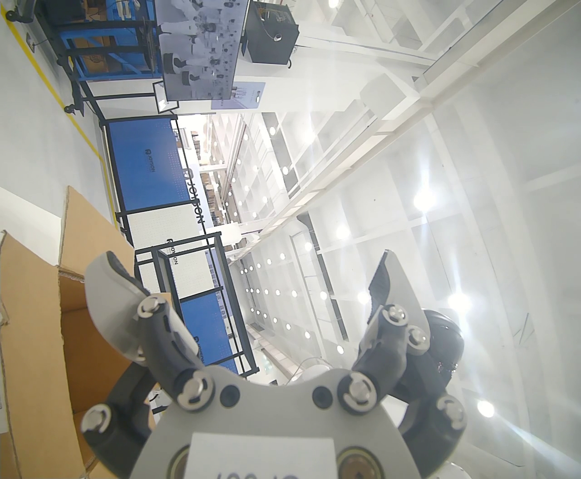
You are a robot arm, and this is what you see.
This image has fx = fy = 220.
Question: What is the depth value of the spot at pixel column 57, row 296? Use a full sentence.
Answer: The photo places the spot at pixel column 57, row 296 at a depth of 210 millimeters.

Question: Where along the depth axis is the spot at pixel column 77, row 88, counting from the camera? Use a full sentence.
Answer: The spot at pixel column 77, row 88 lies at roughly 2114 millimeters from the camera.

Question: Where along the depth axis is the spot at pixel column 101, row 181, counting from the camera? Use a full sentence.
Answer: As far as I can tell, the spot at pixel column 101, row 181 is 2754 millimeters from the camera.

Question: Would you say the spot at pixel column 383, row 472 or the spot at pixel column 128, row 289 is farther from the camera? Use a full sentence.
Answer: For the spot at pixel column 383, row 472 versus the spot at pixel column 128, row 289, the deeper object is the spot at pixel column 128, row 289.

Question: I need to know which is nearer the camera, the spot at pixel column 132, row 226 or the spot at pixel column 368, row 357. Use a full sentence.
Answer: In the depth comparison of the spot at pixel column 132, row 226 and the spot at pixel column 368, row 357, the closer one is the spot at pixel column 368, row 357.

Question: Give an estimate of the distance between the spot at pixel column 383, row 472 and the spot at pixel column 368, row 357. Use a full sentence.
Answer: Measured in 3D, the distance from the spot at pixel column 383, row 472 to the spot at pixel column 368, row 357 is 29 millimeters.

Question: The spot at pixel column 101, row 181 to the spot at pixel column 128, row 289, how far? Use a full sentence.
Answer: Going straight from the spot at pixel column 101, row 181 to the spot at pixel column 128, row 289 covers 3590 millimeters.

